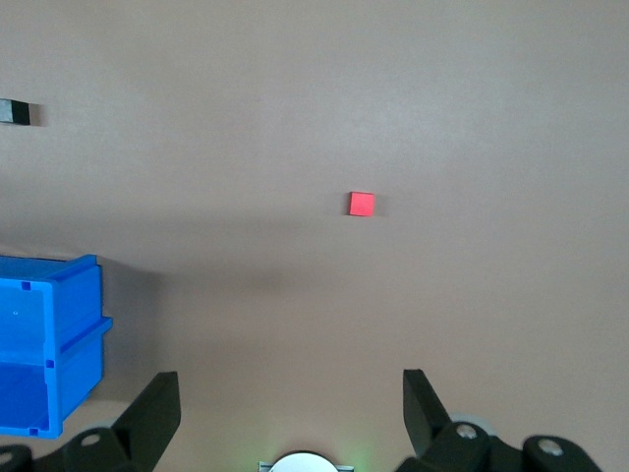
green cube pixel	not found
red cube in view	yes
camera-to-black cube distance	61.4 cm
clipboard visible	no
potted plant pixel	not in the image
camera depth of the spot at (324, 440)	72.1 cm
